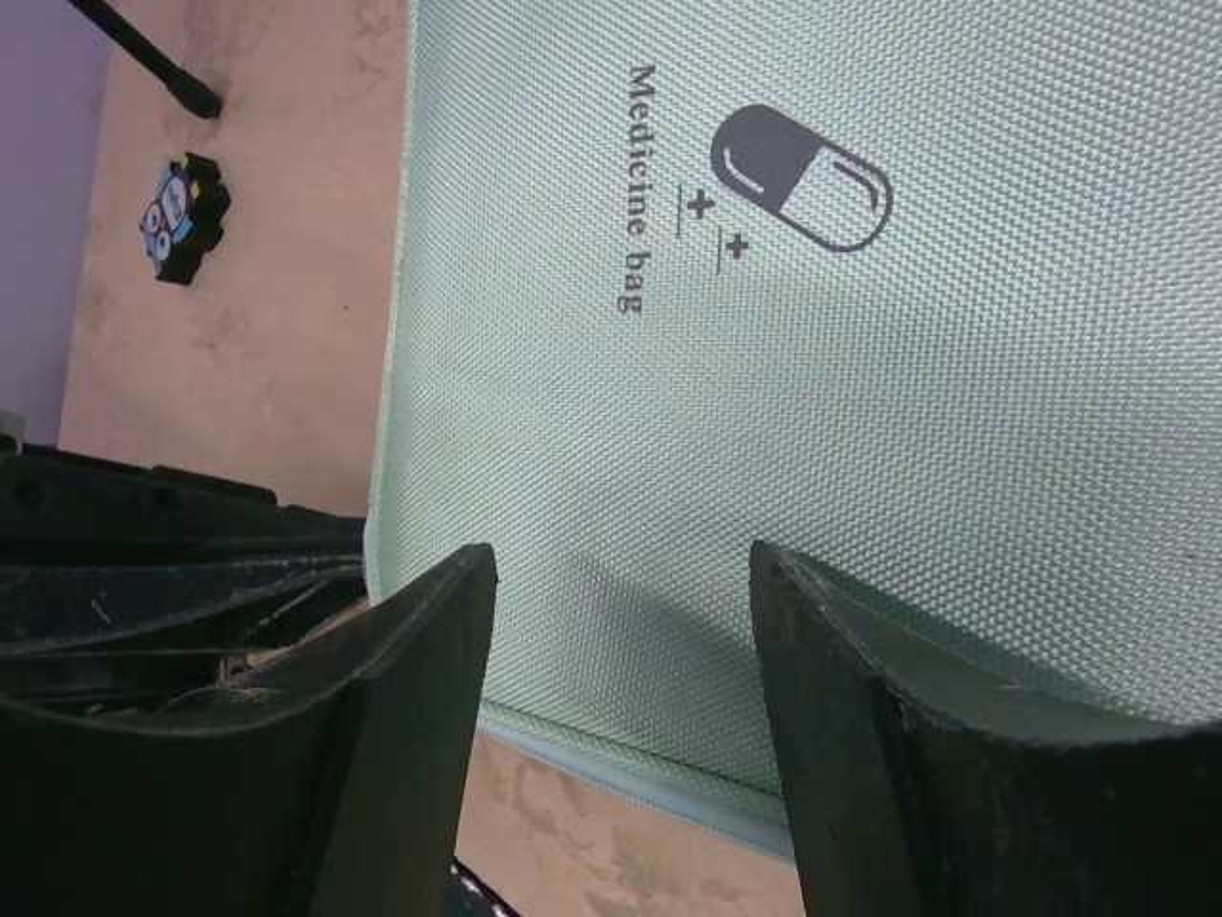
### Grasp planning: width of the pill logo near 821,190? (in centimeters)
approx. 1.7cm

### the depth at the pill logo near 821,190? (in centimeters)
approx. 14.3cm

